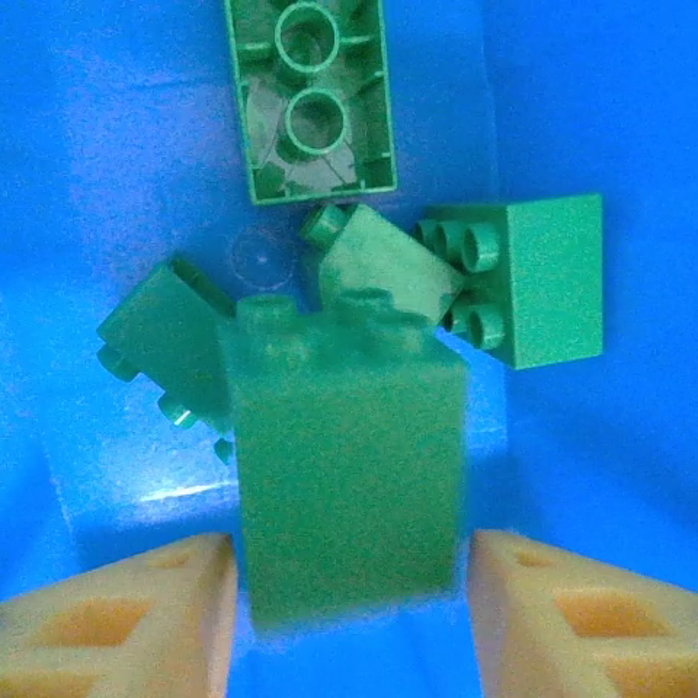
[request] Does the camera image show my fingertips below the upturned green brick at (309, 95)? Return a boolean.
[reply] True.
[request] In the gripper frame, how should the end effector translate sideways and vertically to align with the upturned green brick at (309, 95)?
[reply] Shift 8 millimeters left and 69 millimeters up.
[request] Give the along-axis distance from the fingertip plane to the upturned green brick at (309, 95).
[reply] That'd be 55 millimeters.
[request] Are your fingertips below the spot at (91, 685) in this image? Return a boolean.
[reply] False.
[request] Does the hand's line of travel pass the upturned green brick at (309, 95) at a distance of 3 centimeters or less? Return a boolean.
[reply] false
